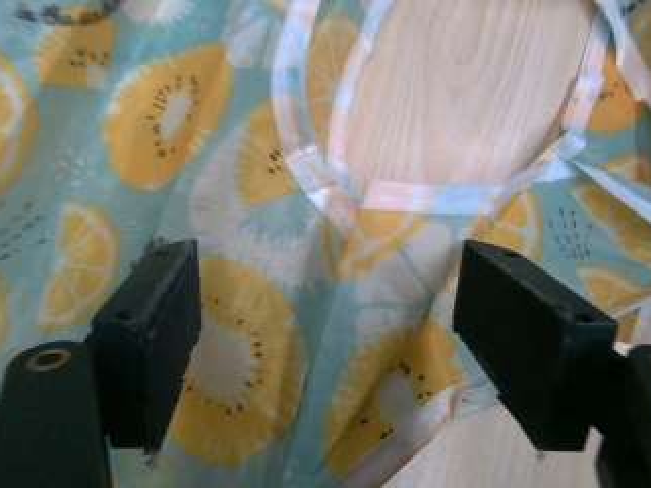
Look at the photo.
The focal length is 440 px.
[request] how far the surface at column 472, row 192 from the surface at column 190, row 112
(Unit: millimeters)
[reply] 95 millimeters.
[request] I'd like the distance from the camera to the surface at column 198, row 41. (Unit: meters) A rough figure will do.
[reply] 0.14 meters.
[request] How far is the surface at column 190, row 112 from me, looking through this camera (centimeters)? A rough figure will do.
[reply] 13 centimeters.
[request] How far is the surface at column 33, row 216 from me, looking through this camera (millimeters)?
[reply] 107 millimeters.
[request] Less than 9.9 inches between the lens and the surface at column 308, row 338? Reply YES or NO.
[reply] YES.
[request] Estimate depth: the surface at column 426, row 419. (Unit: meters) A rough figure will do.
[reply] 0.12 meters.
